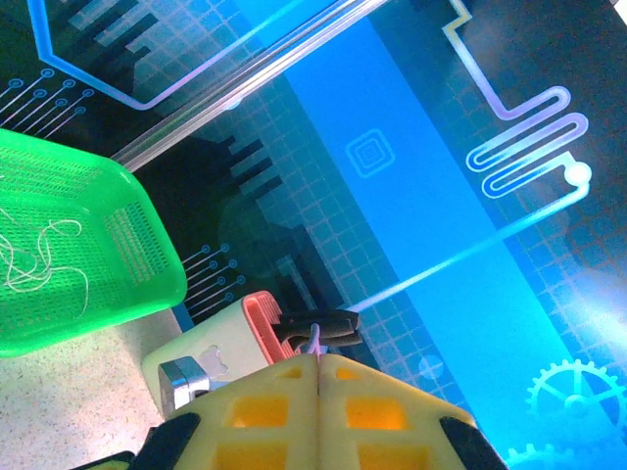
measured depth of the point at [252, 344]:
53.5 centimeters
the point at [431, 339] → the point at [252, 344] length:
33.6 centimeters
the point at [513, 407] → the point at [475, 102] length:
53.7 centimeters
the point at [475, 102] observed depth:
66.9 centimeters
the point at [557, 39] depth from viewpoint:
63.9 centimeters
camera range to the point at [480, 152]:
66.7 centimeters
